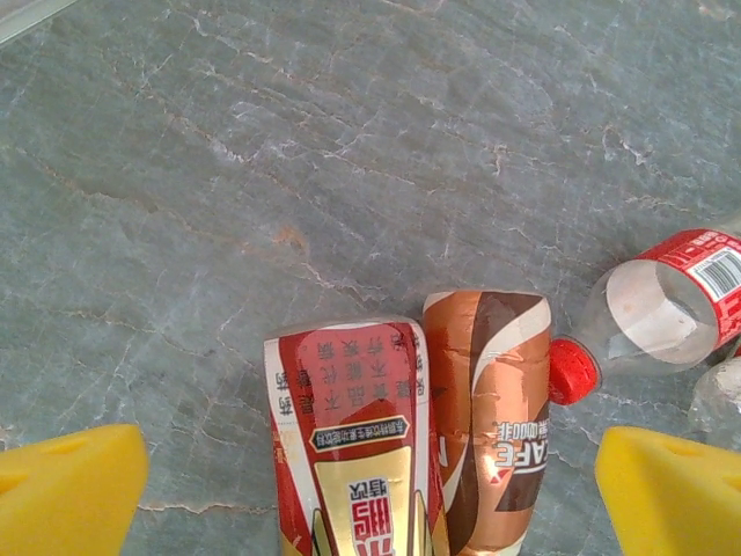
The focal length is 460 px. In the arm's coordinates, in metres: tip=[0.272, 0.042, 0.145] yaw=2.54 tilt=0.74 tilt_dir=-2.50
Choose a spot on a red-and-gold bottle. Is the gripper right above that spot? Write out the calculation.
Red-and-gold bottle: pixel (347, 452)
Spot straight below the gripper: (316, 425)
Error right in the image: about 0.010 m
Error up in the image: about -0.010 m
Image right, in the arm's axes = (cos(yaw), sin(yaw)) = (cos(2.54), sin(2.54)) = (-0.824, 0.566)
Image up, in the arm's axes = (-sin(yaw), cos(yaw)) = (-0.566, -0.824)
Move = error right * image right + error up * image up = 0.010 * (-0.824, 0.566) + (-0.010) * (-0.566, -0.824) = (-0.003, 0.014) m
New position = tip + move = (0.272, 0.042) + (-0.003, 0.014) = (0.269, 0.056) m
Distance to move = sqrt((-0.003)^2 + 0.014^2) = 0.014 m
Lined up (within 0.02 m)? 0.014 < 0.02, so yes
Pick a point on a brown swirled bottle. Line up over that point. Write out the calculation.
Brown swirled bottle: pixel (492, 405)
Spot straight below the gripper: (316, 425)
Error right in the image: about 0.074 m
Error up in the image: about 0.005 m
Image right, in the arm's axes = (cos(yaw), sin(yaw)) = (cos(2.54), sin(2.54)) = (-0.824, 0.566)
Image up, in the arm's axes = (-sin(yaw), cos(yaw)) = (-0.566, -0.824)
Move = error right * image right + error up * image up = 0.074 * (-0.824, 0.566) + 0.005 * (-0.566, -0.824) = (-0.064, 0.038) m
New position = tip + move = (0.272, 0.042) + (-0.064, 0.038) = (0.208, 0.080) m
Distance to move = sqrt((-0.064)^2 + 0.038^2) = 0.074 m
Lined up to begin with (within 0.02 m)? 0.074 >= 0.02, so no
